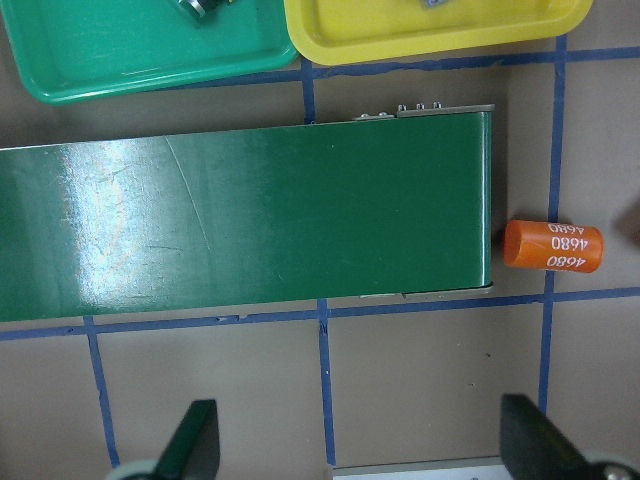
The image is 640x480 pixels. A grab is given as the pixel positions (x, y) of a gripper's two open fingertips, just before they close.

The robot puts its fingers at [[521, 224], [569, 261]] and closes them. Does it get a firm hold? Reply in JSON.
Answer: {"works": false, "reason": "too_narrow"}

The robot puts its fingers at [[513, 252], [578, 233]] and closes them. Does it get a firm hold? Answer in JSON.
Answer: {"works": false, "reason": "too_narrow"}

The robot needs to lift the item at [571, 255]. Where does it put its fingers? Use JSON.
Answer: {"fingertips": [[539, 274], [552, 210]]}

